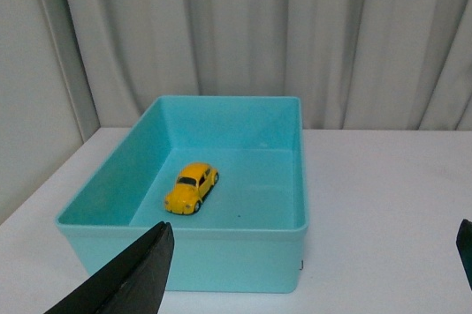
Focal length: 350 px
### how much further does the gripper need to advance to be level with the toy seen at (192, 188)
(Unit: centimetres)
About 30.7 centimetres.

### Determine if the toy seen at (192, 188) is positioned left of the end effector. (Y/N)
Y.

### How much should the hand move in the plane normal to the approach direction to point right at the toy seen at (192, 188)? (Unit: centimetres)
12.3 centimetres to the left, 21.0 centimetres down.

